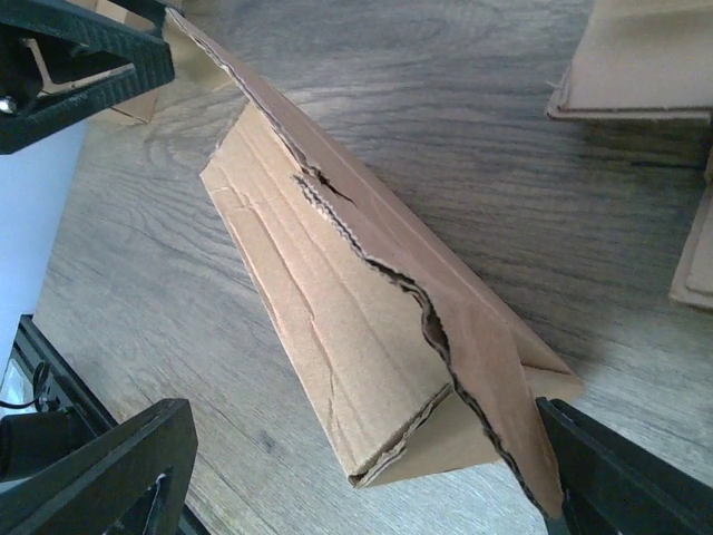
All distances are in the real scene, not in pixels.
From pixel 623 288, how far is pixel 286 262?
0.460 feet

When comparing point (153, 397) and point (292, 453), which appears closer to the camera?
point (292, 453)

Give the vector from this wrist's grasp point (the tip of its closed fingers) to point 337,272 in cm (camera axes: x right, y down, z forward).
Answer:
(-0.8, -3.3, 5.5)

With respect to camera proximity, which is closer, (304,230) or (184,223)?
(304,230)

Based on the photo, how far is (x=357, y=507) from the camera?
244mm

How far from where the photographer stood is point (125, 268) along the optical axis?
1.553 feet

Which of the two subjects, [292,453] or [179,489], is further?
[292,453]

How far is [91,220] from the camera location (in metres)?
0.554

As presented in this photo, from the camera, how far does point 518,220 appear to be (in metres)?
0.214

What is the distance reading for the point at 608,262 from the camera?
186 mm

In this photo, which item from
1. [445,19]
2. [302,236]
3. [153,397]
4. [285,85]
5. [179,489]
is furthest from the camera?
[153,397]

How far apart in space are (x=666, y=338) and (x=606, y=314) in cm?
2.3

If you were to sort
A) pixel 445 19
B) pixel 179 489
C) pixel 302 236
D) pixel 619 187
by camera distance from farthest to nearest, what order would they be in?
pixel 445 19
pixel 619 187
pixel 302 236
pixel 179 489

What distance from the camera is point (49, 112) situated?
17.5 centimetres

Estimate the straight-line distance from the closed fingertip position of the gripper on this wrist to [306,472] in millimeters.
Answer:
201

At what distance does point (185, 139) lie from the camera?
1.430ft

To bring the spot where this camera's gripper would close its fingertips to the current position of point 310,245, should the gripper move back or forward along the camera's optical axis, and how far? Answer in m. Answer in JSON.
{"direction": "forward", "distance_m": 0.068}

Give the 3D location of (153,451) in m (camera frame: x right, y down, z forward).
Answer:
(-0.038, 0.035, 0.081)

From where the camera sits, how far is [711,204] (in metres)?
0.154

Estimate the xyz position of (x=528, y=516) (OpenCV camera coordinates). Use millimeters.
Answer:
(77, 110, 189)

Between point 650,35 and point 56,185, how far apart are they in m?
0.754

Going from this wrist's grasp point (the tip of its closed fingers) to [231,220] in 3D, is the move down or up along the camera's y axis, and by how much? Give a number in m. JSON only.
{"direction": "up", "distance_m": 0.056}

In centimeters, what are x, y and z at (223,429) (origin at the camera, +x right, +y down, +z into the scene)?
(-9.9, 12.3, 32.7)

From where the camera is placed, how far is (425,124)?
0.258 meters

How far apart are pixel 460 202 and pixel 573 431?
0.170 meters

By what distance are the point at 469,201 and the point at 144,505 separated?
0.651 feet

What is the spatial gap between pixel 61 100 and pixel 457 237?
0.191 meters
